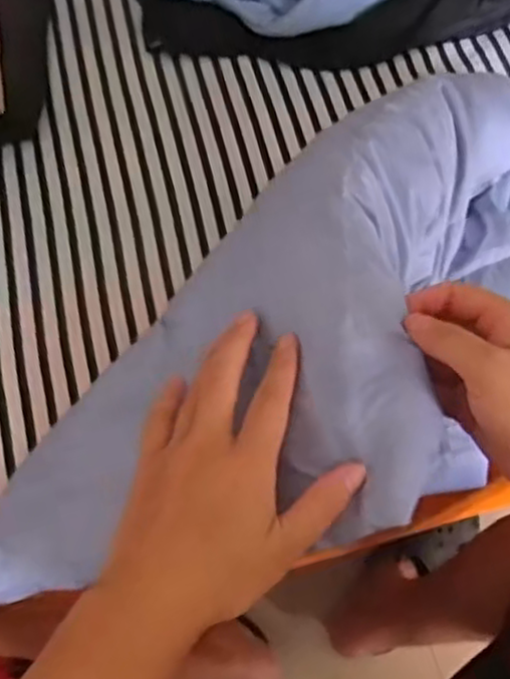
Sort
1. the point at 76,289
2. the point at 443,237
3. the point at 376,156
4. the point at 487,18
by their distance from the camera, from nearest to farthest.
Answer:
1. the point at 376,156
2. the point at 443,237
3. the point at 76,289
4. the point at 487,18

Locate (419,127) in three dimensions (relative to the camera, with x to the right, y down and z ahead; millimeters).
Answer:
(118, -151, 526)

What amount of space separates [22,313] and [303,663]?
55.8cm

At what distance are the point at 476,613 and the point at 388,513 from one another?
0.365m

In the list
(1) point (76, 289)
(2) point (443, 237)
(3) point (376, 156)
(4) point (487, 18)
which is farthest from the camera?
(4) point (487, 18)

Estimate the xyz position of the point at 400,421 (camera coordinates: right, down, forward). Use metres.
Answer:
(0.079, 0.045, 0.389)

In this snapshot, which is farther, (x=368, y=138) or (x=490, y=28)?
(x=490, y=28)

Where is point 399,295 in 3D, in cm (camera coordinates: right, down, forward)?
(8.3, -2.5, 41.7)

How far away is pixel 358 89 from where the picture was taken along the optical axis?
0.756m

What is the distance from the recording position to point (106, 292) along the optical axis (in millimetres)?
666

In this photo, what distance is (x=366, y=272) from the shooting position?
0.421 metres

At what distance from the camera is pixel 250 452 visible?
1.271ft

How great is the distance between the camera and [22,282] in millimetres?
672

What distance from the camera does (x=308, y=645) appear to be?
3.134 ft

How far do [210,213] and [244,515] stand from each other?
1.289 feet

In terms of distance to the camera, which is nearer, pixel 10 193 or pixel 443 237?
pixel 443 237

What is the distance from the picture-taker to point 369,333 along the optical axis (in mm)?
403

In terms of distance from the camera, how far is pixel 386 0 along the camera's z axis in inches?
30.07

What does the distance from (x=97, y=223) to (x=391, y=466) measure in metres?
0.424

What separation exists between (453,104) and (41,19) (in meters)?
0.481

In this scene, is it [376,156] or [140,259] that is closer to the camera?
[376,156]

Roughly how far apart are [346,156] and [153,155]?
304 millimetres

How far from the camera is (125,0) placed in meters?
0.824
